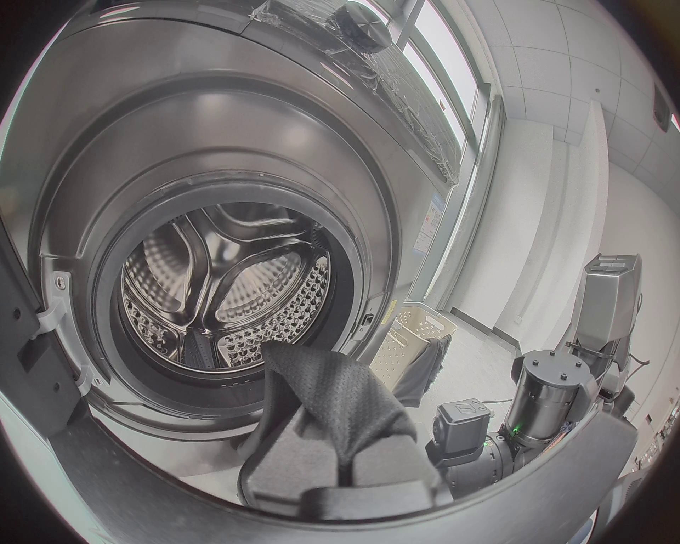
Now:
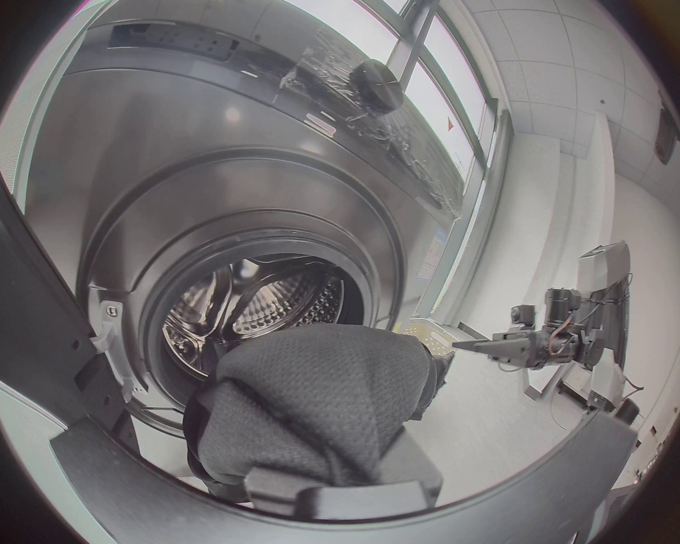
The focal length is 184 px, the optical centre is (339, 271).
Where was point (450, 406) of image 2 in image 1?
[447, 391]
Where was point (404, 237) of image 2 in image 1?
[399, 197]
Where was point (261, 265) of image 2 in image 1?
[243, 245]
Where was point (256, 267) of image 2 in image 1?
[238, 247]
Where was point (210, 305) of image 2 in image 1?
[189, 291]
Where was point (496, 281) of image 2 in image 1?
[488, 266]
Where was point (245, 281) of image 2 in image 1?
[227, 263]
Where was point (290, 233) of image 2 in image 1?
[258, 176]
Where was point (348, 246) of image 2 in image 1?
[333, 200]
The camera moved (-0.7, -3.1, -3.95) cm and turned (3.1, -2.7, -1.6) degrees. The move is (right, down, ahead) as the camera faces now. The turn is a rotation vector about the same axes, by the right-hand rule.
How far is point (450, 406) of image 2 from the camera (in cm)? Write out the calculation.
In image 1: (447, 391)
Lens distortion: too large to triangulate
Depth by eye ≈ 77.8 cm
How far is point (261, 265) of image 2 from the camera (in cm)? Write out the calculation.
In image 1: (243, 245)
Lens distortion: too large to triangulate
Depth by eye ≈ 44.6 cm
